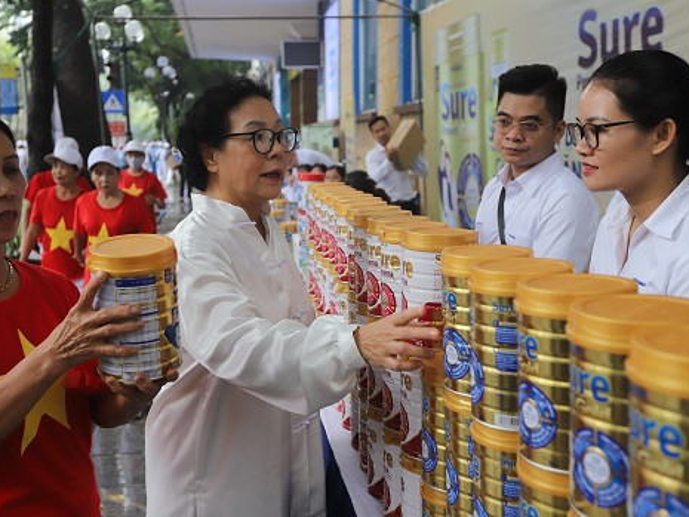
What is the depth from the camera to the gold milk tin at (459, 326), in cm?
169.6
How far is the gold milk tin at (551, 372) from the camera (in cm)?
131.9
